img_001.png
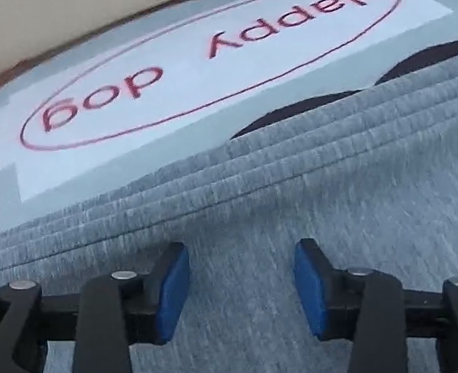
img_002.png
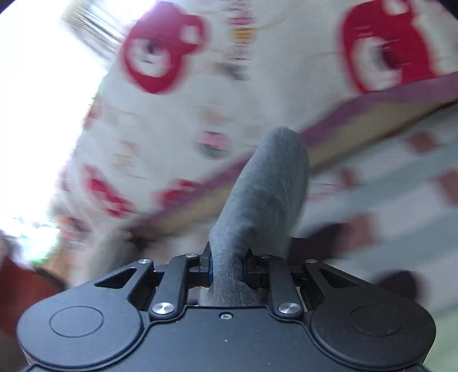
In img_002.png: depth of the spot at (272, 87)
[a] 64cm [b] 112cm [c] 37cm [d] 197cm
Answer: c
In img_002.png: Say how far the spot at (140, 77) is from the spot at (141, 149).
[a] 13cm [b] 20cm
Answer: b
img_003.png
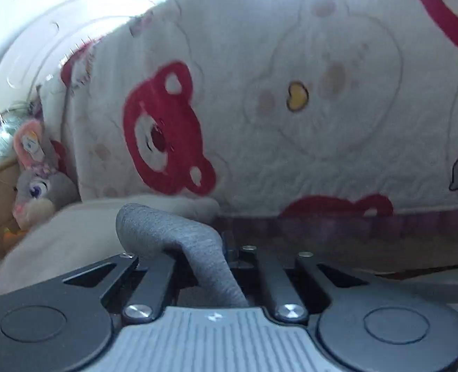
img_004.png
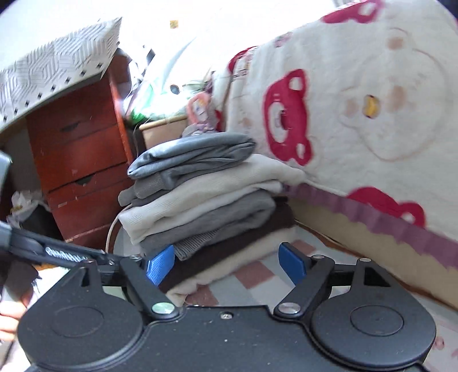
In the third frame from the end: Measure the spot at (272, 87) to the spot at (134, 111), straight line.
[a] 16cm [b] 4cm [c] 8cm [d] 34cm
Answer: d
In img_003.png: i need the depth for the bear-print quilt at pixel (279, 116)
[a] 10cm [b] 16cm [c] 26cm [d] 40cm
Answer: d
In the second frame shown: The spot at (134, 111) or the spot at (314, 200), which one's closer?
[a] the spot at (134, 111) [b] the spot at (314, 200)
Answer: b
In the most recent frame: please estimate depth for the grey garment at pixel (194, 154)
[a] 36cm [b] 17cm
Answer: a
